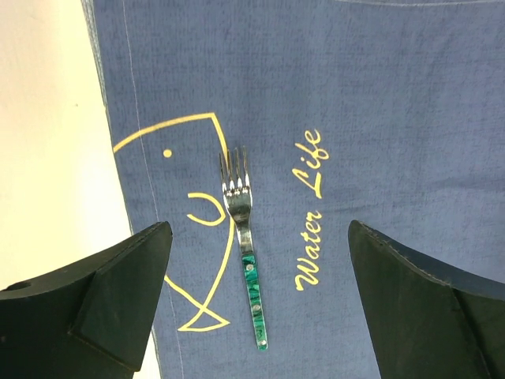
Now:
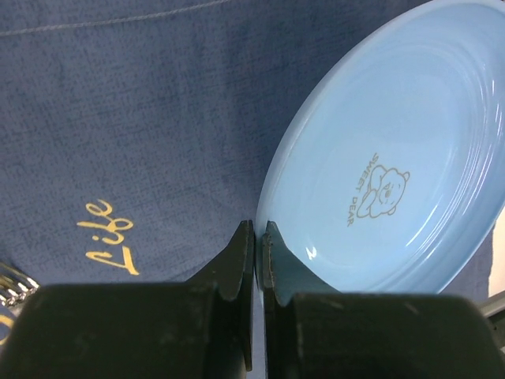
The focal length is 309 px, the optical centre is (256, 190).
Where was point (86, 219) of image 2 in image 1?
[301, 142]
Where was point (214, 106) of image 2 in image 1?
[412, 80]
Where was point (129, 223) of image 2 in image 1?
[326, 154]
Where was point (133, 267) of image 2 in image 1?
[319, 191]
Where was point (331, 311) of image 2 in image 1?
on the gripper
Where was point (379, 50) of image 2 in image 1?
out of view
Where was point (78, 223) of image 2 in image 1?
[295, 144]
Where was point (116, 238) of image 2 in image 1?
[315, 164]
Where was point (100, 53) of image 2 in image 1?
[357, 24]
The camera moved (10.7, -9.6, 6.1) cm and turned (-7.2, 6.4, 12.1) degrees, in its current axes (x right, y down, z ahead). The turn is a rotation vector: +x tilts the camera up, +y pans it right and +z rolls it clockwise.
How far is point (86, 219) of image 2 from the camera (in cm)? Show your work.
Same point in image 1: (301, 142)
Lens distortion: small
Corrected for the turn = (301, 142) rotated by (7.2, -6.4, -12.1) degrees = (252, 97)
Disparity in x = 252 − 86 = 166 px
Pixels from centre = 252 − 256 = -4 px
Depth = (focal length × move right − pixels from centre × move ahead) / disparity = (309 × 10.7 − (-4) × 6.1) / 166 = (3306.3 − (-24.4)) / 166 = 3330.7 / 166 = 20.1 cm
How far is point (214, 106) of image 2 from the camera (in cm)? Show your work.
Same point in image 1: (412, 80)
Lens distortion: small
Corrected for the turn = (412, 80) rotated by (7.2, -6.4, -12.1) degrees = (348, 13)
Disparity in x = 348 − 214 = 134 px
Pixels from centre = 348 − 256 = 92 px
Depth = (focal length × move right − pixels from centre × move ahead) / disparity = (309 × 10.7 − 92 × 6.1) / 134 = (3306.3 − 561.2) / 134 = 2745.1 / 134 = 20.5 cm
